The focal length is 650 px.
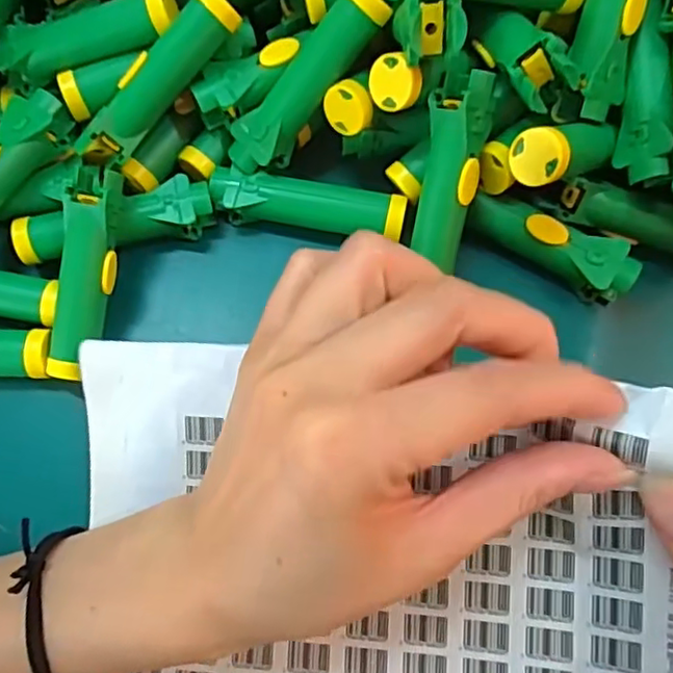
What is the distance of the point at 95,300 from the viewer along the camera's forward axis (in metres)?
0.246

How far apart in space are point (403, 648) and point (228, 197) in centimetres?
18.2

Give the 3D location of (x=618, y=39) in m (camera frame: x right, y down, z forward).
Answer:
(0.100, -0.106, 0.239)

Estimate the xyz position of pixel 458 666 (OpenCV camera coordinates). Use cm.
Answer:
(4.1, 11.2, 21.9)

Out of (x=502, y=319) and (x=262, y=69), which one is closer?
(x=502, y=319)

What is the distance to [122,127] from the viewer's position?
0.251 m

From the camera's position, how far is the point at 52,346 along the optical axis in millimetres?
245

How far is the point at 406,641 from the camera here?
222 mm

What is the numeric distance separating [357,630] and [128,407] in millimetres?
114

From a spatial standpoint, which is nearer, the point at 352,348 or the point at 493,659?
the point at 352,348

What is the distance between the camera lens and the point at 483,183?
0.259 metres

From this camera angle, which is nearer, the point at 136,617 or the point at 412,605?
the point at 136,617

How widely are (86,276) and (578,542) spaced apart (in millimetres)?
199

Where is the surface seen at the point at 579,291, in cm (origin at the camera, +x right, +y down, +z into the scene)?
(9.8, -1.8, 26.7)

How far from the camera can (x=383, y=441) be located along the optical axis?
14.9 cm

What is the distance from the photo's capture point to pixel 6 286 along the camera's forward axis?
264 millimetres

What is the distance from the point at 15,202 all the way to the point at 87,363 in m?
0.083

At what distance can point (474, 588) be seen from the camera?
0.220 m

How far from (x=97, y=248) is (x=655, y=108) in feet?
0.700

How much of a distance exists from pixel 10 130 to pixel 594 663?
0.283m

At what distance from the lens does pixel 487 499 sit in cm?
18.1

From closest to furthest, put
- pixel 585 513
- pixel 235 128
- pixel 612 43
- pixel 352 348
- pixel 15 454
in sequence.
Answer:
pixel 352 348
pixel 585 513
pixel 612 43
pixel 235 128
pixel 15 454

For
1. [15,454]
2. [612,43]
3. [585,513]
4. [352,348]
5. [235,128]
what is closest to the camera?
[352,348]
